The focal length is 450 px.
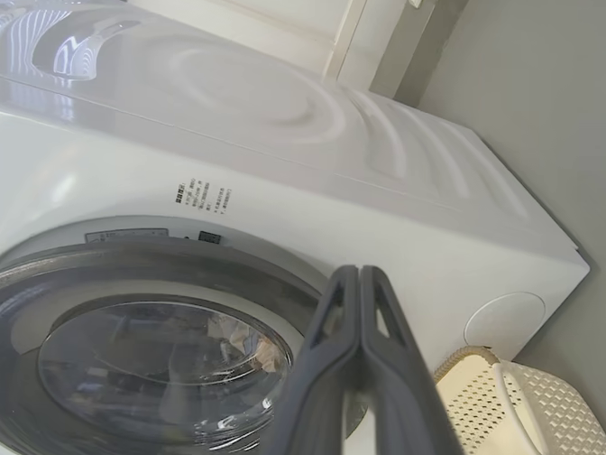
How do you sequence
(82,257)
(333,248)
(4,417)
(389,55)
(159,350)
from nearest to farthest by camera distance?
1. (82,257)
2. (333,248)
3. (4,417)
4. (159,350)
5. (389,55)

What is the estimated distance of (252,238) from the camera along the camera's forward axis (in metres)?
0.43

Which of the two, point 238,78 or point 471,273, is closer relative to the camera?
point 471,273

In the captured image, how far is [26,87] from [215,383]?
459 millimetres

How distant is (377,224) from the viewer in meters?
0.42

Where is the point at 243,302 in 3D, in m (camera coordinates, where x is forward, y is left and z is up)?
(0.416, 0.053, -0.069)

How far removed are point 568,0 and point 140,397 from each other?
0.87m

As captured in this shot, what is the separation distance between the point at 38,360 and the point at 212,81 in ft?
1.18

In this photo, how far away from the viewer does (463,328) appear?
0.52 m

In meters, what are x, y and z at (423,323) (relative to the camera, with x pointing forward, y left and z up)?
(0.508, -0.141, -0.112)

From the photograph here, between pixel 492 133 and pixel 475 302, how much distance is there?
0.40 m

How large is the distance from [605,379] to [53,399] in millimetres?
626

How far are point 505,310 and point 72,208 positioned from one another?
0.46 meters

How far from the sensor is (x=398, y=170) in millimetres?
497

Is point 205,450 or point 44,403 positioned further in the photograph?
point 205,450

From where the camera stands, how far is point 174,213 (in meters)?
0.41

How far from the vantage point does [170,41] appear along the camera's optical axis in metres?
0.57

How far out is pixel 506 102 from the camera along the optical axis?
740 mm

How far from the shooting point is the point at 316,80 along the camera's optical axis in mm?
658

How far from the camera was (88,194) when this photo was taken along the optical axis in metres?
0.39

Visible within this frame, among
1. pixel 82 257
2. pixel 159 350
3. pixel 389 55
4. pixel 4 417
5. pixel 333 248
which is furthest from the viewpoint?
pixel 389 55

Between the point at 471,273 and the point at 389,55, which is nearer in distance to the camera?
the point at 471,273

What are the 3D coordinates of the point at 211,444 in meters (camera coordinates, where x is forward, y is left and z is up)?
(0.629, 0.124, -0.297)
